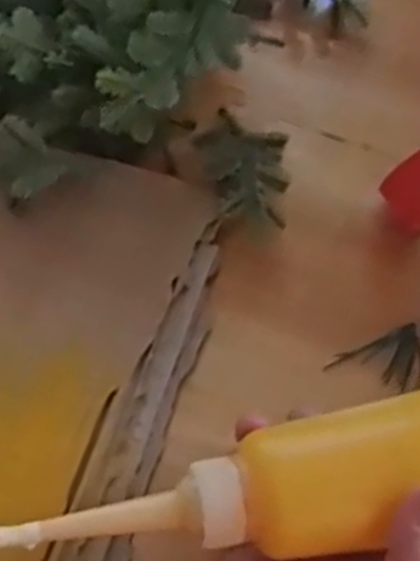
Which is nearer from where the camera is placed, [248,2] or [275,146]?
[275,146]

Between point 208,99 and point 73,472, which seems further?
point 208,99

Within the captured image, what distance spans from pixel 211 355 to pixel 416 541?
0.145m

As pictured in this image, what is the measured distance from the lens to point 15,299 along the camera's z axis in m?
0.381

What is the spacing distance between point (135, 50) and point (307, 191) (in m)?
0.115

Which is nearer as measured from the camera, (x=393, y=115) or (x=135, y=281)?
(x=135, y=281)

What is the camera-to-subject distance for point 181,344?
1.240 feet

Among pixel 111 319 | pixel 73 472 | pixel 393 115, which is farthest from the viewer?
pixel 393 115

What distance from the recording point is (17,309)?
1.243 ft

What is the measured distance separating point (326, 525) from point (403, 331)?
14.0 centimetres

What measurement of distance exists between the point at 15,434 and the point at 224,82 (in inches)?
9.24

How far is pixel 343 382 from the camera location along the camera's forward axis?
37.3 cm

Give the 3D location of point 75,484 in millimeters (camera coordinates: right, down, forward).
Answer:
(-56, 85, 341)

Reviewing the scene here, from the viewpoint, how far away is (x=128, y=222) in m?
0.402

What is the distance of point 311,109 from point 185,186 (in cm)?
9.9

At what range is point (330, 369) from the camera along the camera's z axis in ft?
1.238

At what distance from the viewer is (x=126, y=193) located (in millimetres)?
408

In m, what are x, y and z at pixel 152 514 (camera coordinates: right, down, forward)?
(-0.019, 0.079, 0.274)

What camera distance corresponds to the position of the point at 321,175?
436mm

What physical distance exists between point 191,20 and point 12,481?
0.228 meters

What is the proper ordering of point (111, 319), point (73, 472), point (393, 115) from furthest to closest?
point (393, 115) → point (111, 319) → point (73, 472)

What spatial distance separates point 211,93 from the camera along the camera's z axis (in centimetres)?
46.6

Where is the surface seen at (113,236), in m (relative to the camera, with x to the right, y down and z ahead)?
(-0.046, -0.021, 0.398)
